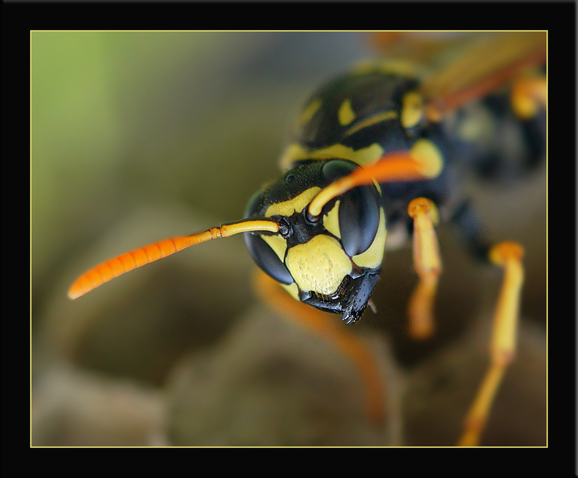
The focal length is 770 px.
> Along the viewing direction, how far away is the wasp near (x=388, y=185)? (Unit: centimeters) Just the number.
1.9
